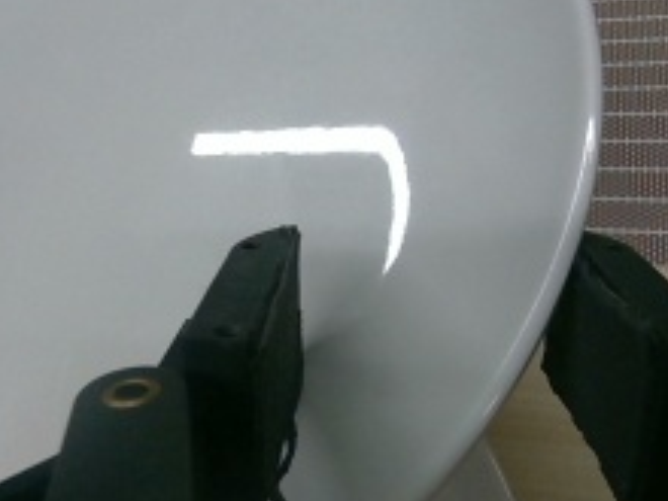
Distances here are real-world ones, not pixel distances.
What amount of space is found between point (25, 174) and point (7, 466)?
0.252 ft

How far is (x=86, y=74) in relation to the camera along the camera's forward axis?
174mm

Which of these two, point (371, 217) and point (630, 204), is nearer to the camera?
point (371, 217)

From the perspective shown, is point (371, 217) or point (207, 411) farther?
point (371, 217)

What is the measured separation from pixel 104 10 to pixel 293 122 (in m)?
0.072

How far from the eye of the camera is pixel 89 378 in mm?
130

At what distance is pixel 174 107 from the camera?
16.4 centimetres

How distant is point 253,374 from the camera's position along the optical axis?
0.233 feet

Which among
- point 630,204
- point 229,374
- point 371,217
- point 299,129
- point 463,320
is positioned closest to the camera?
point 229,374

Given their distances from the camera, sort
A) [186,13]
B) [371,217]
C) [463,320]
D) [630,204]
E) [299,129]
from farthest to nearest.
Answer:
[630,204]
[186,13]
[299,129]
[371,217]
[463,320]

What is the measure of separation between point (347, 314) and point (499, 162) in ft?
0.109

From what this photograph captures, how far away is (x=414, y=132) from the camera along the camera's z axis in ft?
0.400

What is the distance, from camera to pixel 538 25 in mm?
105

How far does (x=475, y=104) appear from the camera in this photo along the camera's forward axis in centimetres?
11.3

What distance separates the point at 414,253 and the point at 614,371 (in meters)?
0.038

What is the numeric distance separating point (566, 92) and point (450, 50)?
0.033 m

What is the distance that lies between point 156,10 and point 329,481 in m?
0.137

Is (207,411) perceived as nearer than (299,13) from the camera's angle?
Yes

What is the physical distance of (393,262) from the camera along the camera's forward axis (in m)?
0.107

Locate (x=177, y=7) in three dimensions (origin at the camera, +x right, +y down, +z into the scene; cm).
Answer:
(-4.0, -6.3, 17.2)

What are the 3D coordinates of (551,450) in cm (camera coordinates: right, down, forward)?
(6.2, 5.7, 18.7)

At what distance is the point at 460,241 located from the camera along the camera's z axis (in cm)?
9.9

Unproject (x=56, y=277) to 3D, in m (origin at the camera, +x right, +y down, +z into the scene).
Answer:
(-0.061, 0.006, 0.149)
